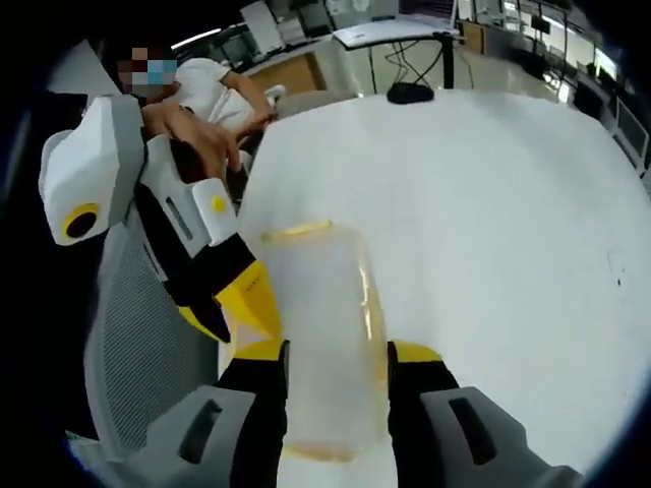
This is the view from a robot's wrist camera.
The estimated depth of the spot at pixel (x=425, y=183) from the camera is 10 inches.
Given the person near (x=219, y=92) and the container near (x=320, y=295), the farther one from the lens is the person.
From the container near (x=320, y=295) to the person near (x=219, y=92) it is 33 inches.
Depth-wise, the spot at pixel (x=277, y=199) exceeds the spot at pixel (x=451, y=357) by 6 inches.
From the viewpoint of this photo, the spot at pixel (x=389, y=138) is 12 inches away.
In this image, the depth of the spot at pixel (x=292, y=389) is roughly 7 inches.
